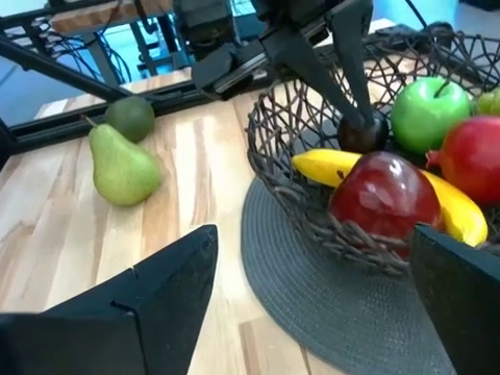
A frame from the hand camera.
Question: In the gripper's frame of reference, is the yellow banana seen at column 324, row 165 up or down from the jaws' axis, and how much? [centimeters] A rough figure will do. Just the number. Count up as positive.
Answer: -4

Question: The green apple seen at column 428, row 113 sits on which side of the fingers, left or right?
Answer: right

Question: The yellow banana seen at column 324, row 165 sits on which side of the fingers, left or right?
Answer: right

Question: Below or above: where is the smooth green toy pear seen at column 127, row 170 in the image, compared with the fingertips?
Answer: above

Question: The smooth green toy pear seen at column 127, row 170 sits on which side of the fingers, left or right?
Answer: left

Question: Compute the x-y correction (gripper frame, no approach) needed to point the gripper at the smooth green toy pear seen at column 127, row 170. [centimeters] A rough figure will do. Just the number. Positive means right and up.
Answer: -19, -6

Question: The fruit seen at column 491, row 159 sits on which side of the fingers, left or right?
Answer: right

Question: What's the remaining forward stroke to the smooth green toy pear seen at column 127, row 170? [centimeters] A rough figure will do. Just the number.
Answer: 27

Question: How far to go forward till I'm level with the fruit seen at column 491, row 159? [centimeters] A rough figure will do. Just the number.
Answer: 16

